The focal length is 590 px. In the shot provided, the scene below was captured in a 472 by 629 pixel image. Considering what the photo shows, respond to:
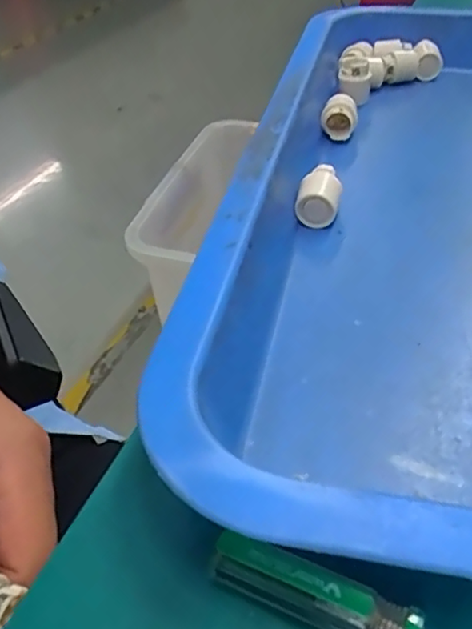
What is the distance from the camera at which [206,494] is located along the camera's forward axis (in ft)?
0.459

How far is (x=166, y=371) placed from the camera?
6.68 inches

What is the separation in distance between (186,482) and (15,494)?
7.4 centimetres

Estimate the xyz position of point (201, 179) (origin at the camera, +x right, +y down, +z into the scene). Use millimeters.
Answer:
(-70, -272, 1213)

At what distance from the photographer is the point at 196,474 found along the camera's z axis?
0.145 m

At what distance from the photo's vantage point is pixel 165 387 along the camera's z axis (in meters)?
0.165

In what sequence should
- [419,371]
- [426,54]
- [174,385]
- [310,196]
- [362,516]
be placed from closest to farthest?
1. [362,516]
2. [174,385]
3. [419,371]
4. [310,196]
5. [426,54]

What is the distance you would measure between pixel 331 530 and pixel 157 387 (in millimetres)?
62

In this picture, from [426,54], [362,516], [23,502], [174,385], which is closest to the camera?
[362,516]

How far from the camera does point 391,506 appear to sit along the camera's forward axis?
133mm

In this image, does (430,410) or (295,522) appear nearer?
(295,522)

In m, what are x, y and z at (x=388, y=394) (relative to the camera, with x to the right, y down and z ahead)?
(0.053, 0.028, 0.203)

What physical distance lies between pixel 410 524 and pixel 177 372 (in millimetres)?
76

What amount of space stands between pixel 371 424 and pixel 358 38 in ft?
1.153

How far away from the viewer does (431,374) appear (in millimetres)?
208

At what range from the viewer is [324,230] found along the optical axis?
289 mm

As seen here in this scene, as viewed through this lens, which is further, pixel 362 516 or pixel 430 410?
pixel 430 410

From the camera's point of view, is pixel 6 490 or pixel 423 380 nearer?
pixel 6 490

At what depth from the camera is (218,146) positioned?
1206 mm

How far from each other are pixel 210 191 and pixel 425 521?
3.705 ft

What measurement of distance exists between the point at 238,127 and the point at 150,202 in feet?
0.941

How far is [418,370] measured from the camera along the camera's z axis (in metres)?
0.210

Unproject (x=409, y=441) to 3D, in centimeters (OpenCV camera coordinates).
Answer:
(5.6, 4.1, 18.8)
